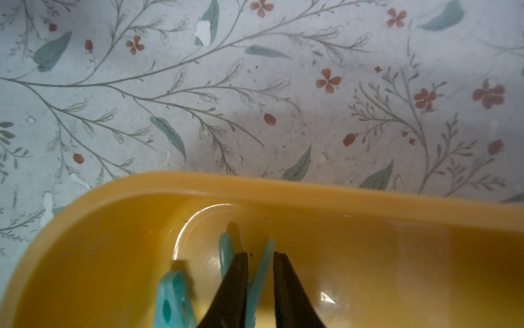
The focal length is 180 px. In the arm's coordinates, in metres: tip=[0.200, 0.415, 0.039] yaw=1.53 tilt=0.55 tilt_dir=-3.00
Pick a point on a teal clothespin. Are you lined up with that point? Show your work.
Teal clothespin: pixel (262, 272)
Where the gripper would land: (263, 255)
Offset right in the image: about -0.001 m
Offset up in the image: about -0.009 m
Image right, in the arm's axes = (cos(yaw), sin(yaw)) = (cos(1.53), sin(1.53)) = (0.041, 0.999)
Image up, in the arm's axes = (-sin(yaw), cos(yaw)) = (-0.999, 0.041)
Move = offset right * image right + offset up * image up = -0.001 * (0.041, 0.999) + (-0.009) * (-0.999, 0.041) = (0.009, -0.001) m
Goal = tip + move = (0.200, 0.415) + (0.009, -0.001) = (0.209, 0.414) m
Distance to move = sqrt(0.009^2 + (-0.001)^2) = 0.009 m
Lined up (within 0.02 m)? 0.009 < 0.02, so yes
